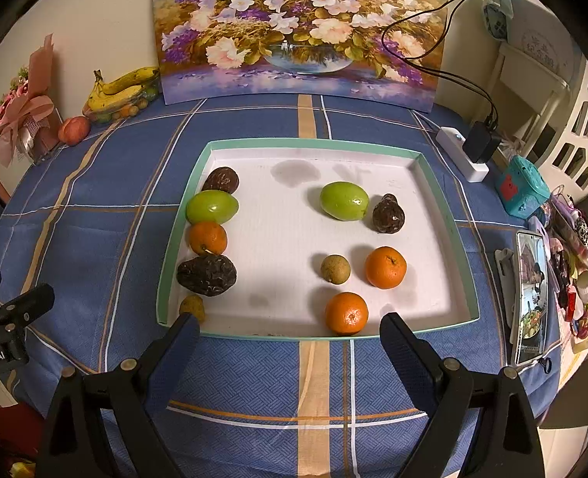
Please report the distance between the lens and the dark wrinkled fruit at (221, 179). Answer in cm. 24.0
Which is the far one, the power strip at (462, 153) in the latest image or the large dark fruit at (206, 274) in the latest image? power strip
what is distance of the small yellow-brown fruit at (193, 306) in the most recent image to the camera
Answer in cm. 17.9
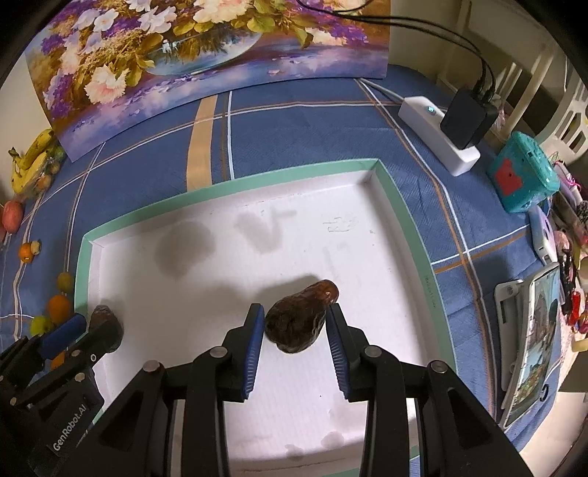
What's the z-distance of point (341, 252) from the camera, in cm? 17.0
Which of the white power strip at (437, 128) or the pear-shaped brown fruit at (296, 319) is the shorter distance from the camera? pear-shaped brown fruit
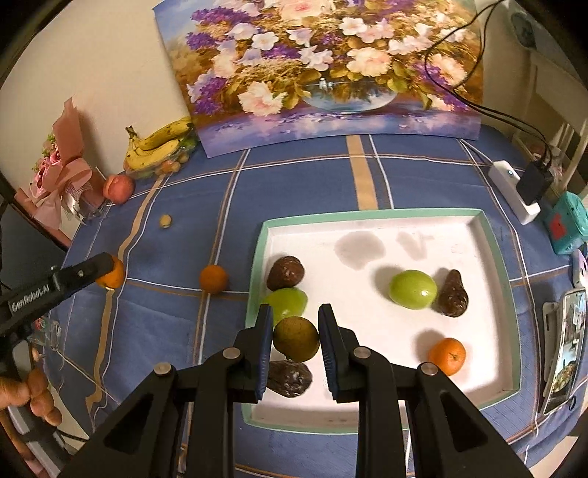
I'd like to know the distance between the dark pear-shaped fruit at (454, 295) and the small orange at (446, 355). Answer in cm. 6.2
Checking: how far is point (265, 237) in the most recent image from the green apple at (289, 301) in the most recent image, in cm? 9.2
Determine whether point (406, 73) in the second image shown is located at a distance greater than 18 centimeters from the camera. yes
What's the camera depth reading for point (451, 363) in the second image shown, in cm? 11.3
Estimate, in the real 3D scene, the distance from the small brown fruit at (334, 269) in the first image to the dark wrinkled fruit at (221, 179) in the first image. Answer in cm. 14.9
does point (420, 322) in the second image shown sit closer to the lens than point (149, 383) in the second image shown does no
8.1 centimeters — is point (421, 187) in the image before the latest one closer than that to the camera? no
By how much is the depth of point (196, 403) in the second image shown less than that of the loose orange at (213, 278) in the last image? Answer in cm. 20.4
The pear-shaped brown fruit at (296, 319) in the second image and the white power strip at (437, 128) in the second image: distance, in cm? 25.3
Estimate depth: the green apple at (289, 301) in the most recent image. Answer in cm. 21.5
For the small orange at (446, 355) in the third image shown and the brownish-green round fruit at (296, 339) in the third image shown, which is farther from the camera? small orange
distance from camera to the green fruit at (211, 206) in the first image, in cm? 21.7
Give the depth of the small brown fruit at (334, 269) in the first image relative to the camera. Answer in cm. 19.8
